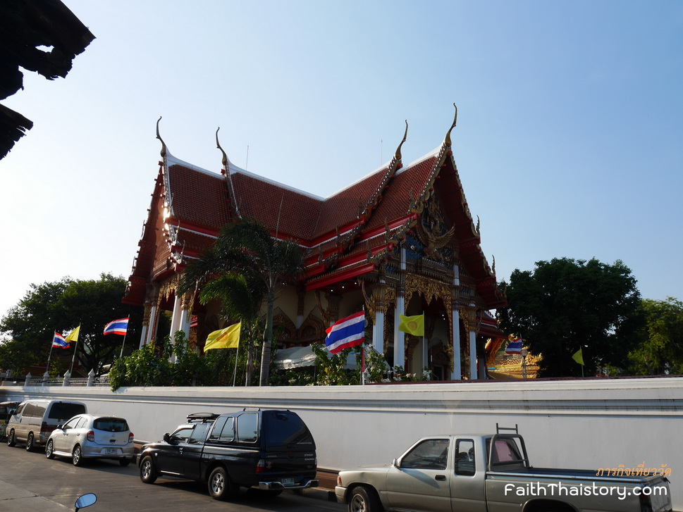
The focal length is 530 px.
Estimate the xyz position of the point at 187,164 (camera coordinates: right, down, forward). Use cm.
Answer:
(-698, -414, 2401)

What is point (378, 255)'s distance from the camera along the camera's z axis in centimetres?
1649

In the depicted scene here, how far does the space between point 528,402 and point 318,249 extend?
1526cm

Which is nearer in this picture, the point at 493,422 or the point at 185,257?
the point at 493,422

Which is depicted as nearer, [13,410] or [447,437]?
[447,437]

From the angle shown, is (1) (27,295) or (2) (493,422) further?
(1) (27,295)

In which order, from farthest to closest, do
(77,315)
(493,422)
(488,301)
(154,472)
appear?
(77,315) → (488,301) → (154,472) → (493,422)

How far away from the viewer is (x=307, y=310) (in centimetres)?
2037

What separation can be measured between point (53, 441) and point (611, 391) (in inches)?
475

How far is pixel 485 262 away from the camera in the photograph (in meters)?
20.6

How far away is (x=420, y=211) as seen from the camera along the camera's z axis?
18158mm

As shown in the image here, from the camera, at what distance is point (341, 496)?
6.54m

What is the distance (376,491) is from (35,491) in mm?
5333

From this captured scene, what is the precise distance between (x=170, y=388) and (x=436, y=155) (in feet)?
40.8

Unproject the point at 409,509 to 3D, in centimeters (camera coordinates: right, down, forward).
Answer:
(74, 277, 581)

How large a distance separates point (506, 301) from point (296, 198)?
11.2 m

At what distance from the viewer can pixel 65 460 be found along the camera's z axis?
12.4 metres

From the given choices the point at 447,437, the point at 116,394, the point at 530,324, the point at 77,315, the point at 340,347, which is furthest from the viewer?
the point at 77,315

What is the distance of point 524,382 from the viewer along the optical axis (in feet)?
25.1

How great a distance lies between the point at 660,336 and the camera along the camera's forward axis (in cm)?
3758

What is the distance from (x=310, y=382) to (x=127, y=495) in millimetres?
6567

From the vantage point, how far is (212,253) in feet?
47.5

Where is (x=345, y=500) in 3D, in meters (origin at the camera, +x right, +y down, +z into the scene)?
(0.05, 3.02, 6.56)
